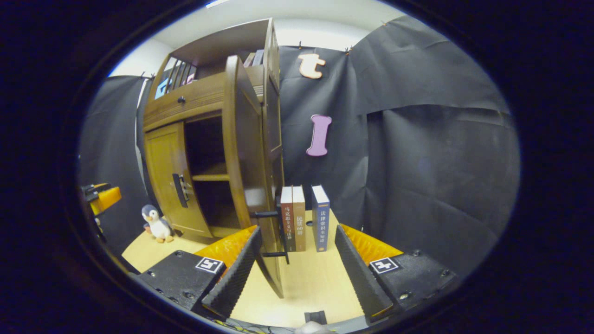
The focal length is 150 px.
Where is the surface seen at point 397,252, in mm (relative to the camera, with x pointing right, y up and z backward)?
(73, -69, -76)

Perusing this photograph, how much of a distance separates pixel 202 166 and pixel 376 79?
3.483 feet

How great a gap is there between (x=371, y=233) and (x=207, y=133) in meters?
1.29

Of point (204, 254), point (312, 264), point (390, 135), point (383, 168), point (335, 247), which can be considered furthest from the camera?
point (383, 168)

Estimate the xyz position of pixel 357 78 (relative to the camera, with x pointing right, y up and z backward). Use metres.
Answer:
(0.433, 0.767, -0.823)

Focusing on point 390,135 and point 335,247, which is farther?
point 390,135

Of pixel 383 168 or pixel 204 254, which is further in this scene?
pixel 383 168

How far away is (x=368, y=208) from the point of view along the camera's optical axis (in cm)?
96.8

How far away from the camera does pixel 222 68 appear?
63.4cm

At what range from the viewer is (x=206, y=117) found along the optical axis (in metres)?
0.36

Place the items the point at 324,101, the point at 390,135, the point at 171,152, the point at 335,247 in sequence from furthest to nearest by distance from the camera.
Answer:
the point at 324,101
the point at 390,135
the point at 335,247
the point at 171,152

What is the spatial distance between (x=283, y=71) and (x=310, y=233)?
116.2 centimetres

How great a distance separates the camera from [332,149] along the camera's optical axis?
3.263ft

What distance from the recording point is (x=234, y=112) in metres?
0.11

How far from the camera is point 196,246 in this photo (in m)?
0.50

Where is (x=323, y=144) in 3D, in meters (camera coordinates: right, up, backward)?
(0.170, 0.199, -0.973)

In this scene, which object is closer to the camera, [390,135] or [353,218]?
[390,135]

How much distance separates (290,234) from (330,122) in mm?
816

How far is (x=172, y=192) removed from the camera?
422 mm

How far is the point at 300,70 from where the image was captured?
827mm

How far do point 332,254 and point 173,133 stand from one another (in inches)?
30.89

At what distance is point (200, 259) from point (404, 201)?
2.504 ft

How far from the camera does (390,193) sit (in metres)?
0.69
